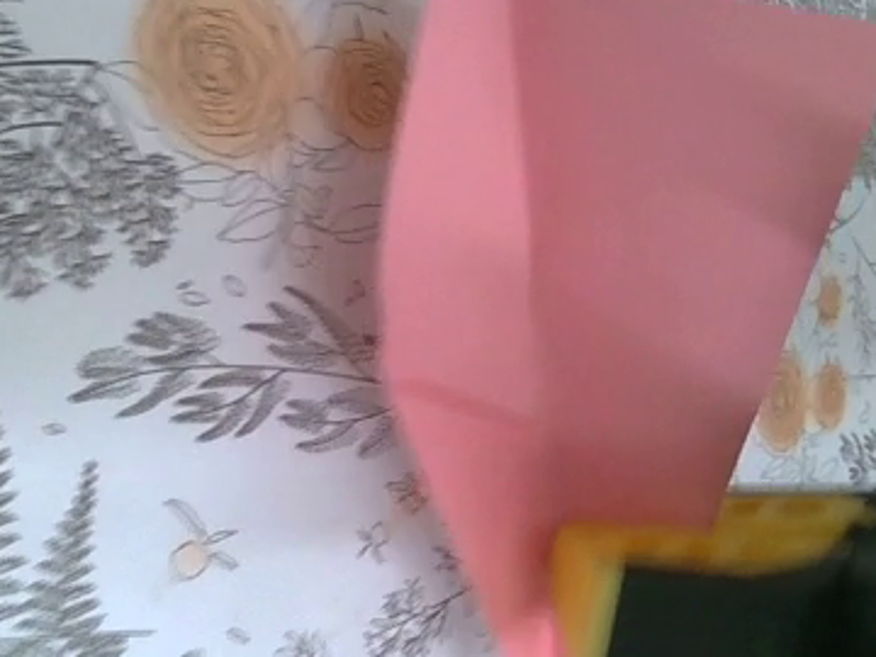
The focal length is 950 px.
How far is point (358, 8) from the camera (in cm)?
22.4
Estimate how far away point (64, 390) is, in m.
0.179
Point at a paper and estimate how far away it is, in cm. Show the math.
Pixel: (624, 152)
Endpoints: (382, 275), (774, 362)
Apparent size = √((774 − 382)² + (362 − 275)²) = 402 px
Physical size ≈ 7.8 cm
Depth = focal length × physical size ÷ apparent size = 950 × 7.8 ÷ 402 = 18.4 cm
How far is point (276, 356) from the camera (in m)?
0.210
